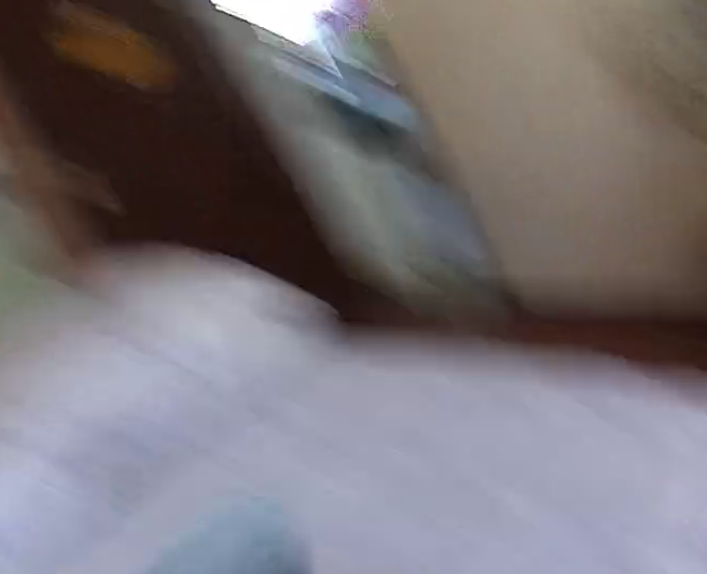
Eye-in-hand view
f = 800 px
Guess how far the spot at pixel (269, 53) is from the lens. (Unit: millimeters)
2657 millimeters
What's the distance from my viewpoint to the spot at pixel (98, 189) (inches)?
86.5 inches
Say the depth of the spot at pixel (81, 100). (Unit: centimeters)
220.8 centimeters
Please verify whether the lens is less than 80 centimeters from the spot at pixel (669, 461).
yes
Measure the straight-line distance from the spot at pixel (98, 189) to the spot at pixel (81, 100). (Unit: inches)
10.8 inches
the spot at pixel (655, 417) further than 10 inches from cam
yes
